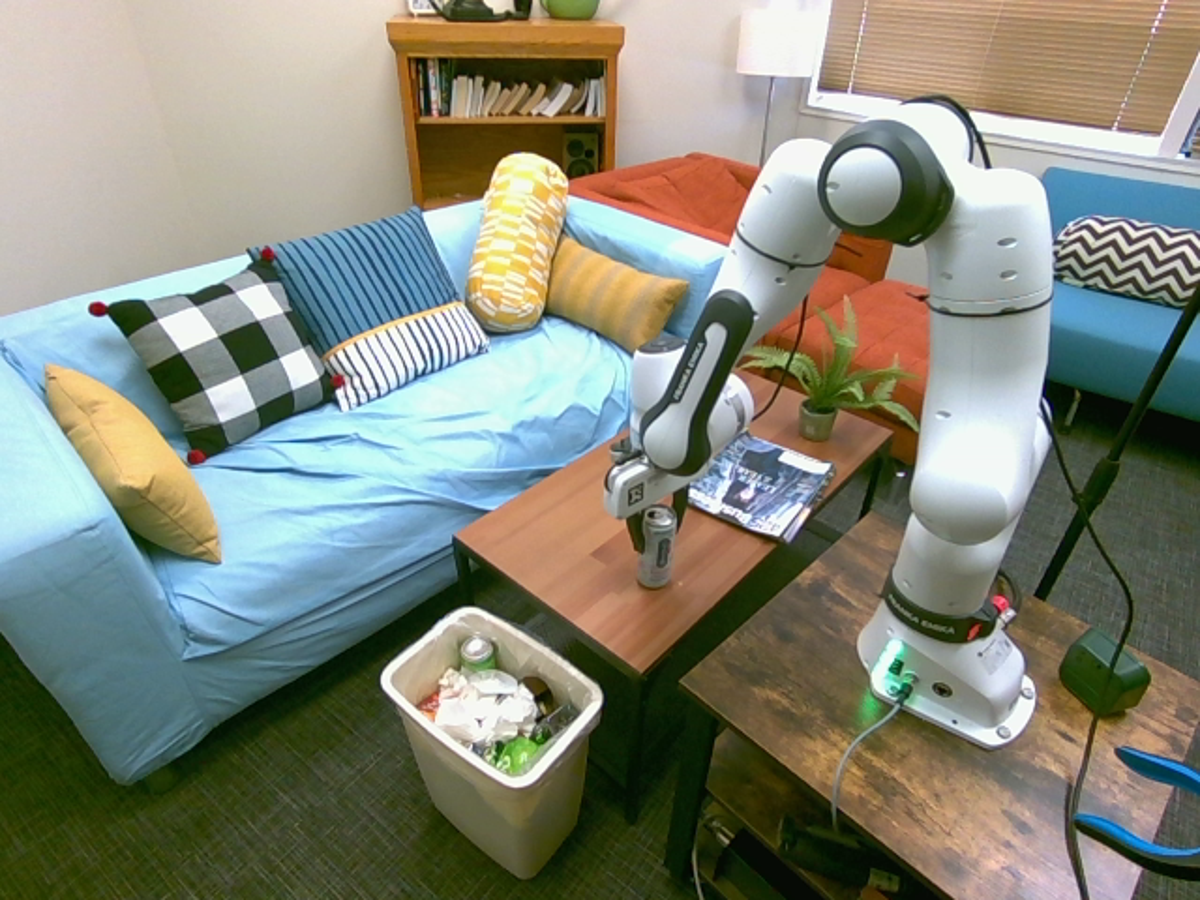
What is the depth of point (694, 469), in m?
0.937
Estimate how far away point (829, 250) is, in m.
0.814
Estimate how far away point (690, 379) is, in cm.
88.5
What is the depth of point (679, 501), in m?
1.196
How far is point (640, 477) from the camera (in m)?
1.086
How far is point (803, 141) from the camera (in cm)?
77.4
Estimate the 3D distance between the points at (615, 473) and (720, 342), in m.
0.293
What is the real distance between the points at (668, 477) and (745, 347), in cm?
32.6
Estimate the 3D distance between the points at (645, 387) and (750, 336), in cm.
21.2
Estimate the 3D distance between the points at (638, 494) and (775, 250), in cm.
42.8
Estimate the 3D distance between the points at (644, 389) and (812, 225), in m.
0.328
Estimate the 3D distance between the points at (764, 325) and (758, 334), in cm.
1.2
